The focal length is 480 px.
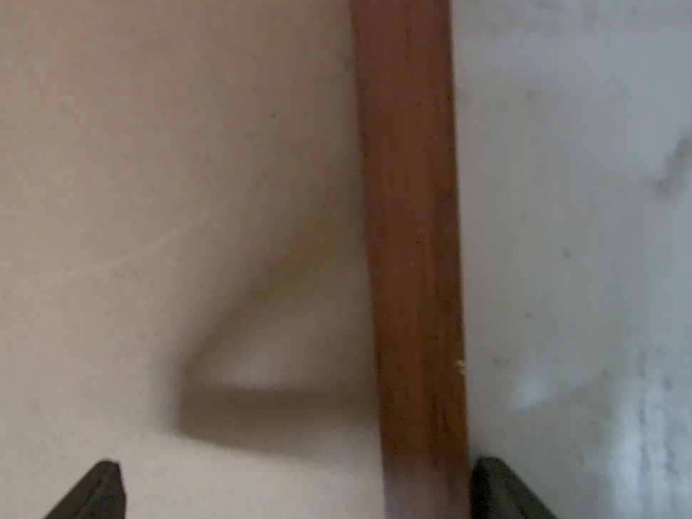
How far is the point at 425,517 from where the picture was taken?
9.9cm

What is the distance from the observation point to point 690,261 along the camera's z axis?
8.6cm

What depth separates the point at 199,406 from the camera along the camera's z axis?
11.6cm

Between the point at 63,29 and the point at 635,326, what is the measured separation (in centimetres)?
12.5

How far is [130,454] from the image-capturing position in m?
0.12

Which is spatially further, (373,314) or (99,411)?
(99,411)

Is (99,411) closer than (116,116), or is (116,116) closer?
(116,116)

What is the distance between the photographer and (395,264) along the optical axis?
89 mm

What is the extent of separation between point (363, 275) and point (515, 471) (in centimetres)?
4.7

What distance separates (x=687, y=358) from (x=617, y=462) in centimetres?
2.2

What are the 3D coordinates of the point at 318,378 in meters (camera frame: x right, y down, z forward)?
(-0.006, 0.024, 0.107)

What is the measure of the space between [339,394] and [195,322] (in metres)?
0.04

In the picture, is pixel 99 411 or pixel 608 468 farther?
pixel 99 411

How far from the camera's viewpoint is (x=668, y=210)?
0.09 m

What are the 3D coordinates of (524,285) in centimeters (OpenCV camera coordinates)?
(3.2, 0.4, 9.3)

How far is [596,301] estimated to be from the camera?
91mm

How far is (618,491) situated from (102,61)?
0.428ft

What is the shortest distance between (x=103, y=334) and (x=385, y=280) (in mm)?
74

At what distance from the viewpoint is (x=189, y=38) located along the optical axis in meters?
0.09

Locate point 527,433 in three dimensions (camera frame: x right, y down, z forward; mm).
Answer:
(34, 31, 101)

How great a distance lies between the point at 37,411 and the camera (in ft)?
0.41
